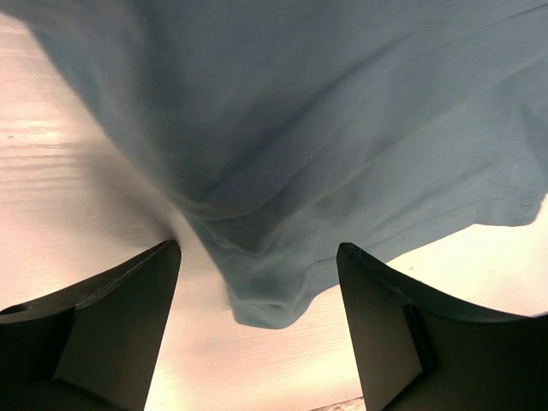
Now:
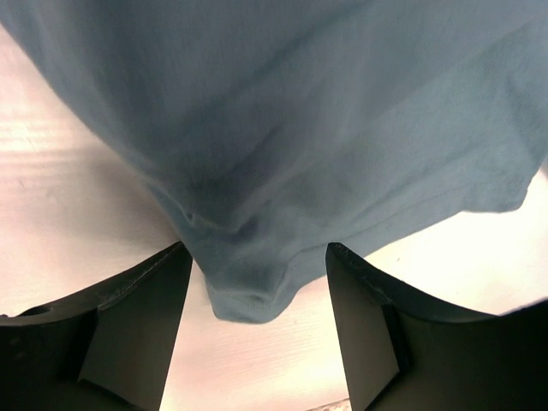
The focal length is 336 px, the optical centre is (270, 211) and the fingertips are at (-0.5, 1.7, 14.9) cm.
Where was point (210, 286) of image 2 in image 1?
[234, 295]
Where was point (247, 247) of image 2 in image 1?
[267, 260]
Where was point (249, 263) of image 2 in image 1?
[269, 275]
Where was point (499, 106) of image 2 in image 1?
[513, 129]
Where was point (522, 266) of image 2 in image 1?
[536, 275]
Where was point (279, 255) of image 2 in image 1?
[297, 266]
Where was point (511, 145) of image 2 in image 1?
[525, 163]
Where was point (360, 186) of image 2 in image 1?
[375, 202]
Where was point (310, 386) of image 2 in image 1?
[323, 385]
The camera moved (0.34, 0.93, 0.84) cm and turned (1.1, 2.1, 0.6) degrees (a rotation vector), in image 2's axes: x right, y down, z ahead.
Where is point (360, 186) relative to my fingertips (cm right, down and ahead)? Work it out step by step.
Same point in image 1: (375, 202)
Lens distortion: small
With the camera's turn undone = (375, 202) rotated by (-1.1, -2.1, -0.6) degrees = (362, 207)
Parallax in y = 207 - 186 = 21 px
Pixels from centre = 207 - 211 = -4 px
Depth = (focal length * move down - pixels from centre * move ahead) / parallax = (336 * 0.93 - (-4) * 0.84) / 21 = (312.48 - (-3.36)) / 21 = 315.84 / 21 = 15.0 cm
Right of the camera = (x - centre x) * depth / focal length = (360 - 270) * 15.0 / 336 = 4.0 cm
Down from the camera = (y - centre y) * depth / focal length = (186 - 211) * 15.0 / 336 = -1.1 cm
From the fingertips = (right, down, depth) - fingertips = (4.0, -1.1, 15.0) - (-0.5, 1.7, 14.9) = (4.5, -2.8, 0.1) cm
Is that point where the fingertips would close? no
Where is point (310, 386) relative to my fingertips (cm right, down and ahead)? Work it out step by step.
Same point in image 1: (323, 385)
Lens distortion: small
With the camera's turn undone = (323, 385) rotated by (-1.1, -2.1, -0.6) degrees = (313, 392)
Parallax in y = 392 - 386 = 6 px, too small to triangulate
Depth by eye ~ 28.1 cm
Right of the camera ~ 3.4 cm
Down from the camera ~ 14.8 cm
From the fingertips = (right, down, depth) - fingertips = (3.4, 14.8, 28.1) - (-0.5, 1.7, 14.9) = (3.9, 13.1, 13.2) cm
Is that point where the fingertips would close? no
